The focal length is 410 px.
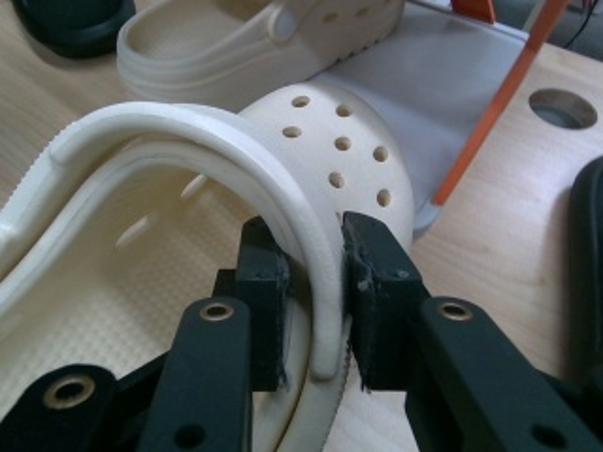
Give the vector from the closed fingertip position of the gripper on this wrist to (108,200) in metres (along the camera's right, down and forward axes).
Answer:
(-0.061, -0.016, 0.009)

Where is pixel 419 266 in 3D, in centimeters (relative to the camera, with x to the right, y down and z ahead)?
(6.6, 2.3, 23.7)

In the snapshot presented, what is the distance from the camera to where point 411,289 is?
0.078m

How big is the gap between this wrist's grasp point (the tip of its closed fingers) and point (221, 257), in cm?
6.4

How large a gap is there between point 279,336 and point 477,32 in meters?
0.377

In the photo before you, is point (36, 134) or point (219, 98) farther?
point (36, 134)

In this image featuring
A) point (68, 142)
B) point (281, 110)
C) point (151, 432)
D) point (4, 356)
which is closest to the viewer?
point (151, 432)

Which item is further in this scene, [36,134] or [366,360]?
[36,134]

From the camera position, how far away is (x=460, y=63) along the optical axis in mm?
338

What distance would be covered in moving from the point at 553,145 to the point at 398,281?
11.19 inches

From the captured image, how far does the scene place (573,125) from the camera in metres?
0.340

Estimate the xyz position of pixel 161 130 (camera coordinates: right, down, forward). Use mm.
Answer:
(-33, -23, 95)

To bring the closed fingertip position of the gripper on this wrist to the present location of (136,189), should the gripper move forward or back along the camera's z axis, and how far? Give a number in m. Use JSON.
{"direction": "forward", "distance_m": 0.019}

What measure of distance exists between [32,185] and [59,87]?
10.00 inches

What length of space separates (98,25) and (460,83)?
289 millimetres

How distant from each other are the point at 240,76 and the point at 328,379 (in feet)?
0.708

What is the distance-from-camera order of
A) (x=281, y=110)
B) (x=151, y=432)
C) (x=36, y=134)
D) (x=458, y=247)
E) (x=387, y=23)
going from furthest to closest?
(x=387, y=23), (x=36, y=134), (x=458, y=247), (x=281, y=110), (x=151, y=432)

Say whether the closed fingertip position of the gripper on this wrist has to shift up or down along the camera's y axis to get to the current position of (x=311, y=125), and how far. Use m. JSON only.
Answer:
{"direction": "up", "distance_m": 0.053}

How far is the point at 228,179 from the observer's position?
0.096 meters

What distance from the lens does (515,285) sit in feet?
0.767

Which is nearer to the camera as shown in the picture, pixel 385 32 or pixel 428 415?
pixel 428 415

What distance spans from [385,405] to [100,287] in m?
0.136

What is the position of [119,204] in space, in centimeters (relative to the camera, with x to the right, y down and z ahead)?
(-6.0, -0.7, 13.2)

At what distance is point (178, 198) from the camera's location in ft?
0.545

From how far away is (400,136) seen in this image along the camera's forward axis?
0.929 ft

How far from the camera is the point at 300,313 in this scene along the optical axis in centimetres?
9.4

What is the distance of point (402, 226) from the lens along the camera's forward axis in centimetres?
17.2
